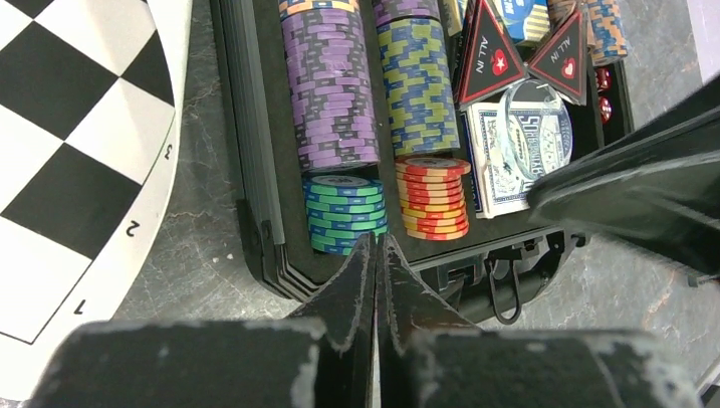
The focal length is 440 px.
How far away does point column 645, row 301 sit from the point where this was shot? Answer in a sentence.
That's 44.7 centimetres.

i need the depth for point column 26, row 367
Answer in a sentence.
Its depth is about 17.7 centimetres.

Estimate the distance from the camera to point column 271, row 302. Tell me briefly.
About 23.3 centimetres from the camera.

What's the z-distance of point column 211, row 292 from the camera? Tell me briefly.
Estimated at 21.7 centimetres.

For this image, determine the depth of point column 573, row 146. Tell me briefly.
33.5 centimetres.

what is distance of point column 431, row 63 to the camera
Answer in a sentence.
The camera is 21.2 centimetres from point column 431, row 63.

